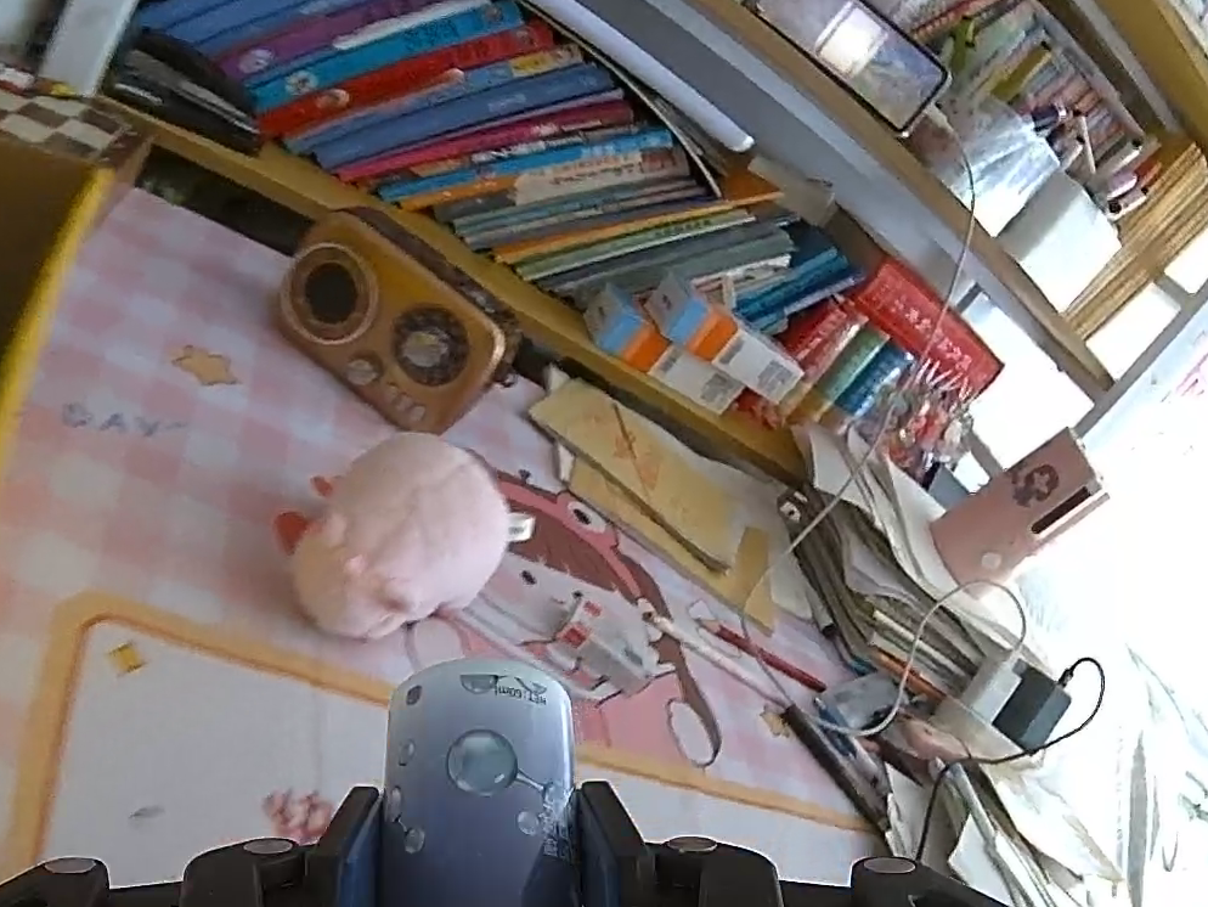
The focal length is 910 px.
Operator: To centre the fluffy pink plush toy at (407, 540) in the next shot, should the wrist yaw left or right?
[a] right
[b] left
Robot: b
Operator: Using the usual image convention with the origin at the top-left corner, which has a smaller row index: the brown retro radio at (373, 304) or the fluffy pink plush toy at (407, 540)?
[a] the brown retro radio
[b] the fluffy pink plush toy
Robot: a
